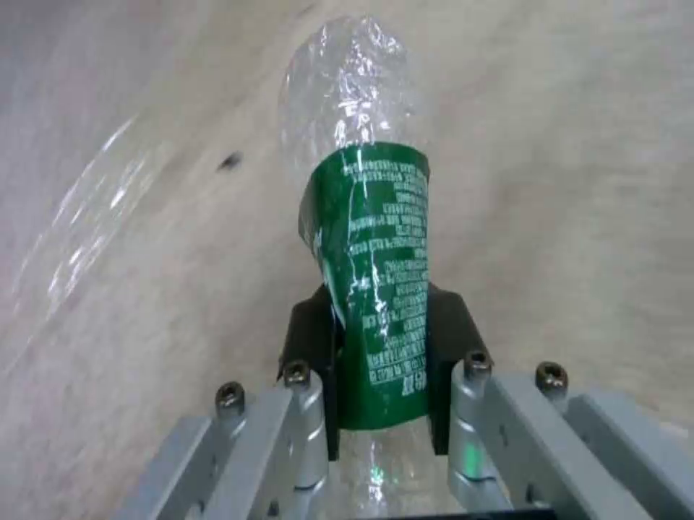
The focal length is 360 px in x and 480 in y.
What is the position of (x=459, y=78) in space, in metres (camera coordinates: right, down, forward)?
(0.067, -0.080, 0.211)

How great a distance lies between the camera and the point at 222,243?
208mm

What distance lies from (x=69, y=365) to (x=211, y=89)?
0.148 m

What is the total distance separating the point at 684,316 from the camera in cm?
17.7

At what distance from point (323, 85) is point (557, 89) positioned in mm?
158

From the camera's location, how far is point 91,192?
0.222 meters

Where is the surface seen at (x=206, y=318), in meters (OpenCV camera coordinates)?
(-0.080, 0.026, 0.201)

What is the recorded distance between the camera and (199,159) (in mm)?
218

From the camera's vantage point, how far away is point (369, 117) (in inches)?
4.43

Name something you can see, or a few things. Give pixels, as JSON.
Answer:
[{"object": "clear bottle", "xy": [372, 238]}]

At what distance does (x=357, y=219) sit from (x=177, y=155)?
0.162 m

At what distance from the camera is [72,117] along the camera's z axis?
0.765ft

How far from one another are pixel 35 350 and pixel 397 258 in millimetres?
225

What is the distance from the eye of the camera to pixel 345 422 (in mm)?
104

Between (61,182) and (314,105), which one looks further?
(61,182)

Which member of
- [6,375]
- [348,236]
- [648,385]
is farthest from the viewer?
[6,375]

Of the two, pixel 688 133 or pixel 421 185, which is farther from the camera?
pixel 688 133

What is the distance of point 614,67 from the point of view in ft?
0.665
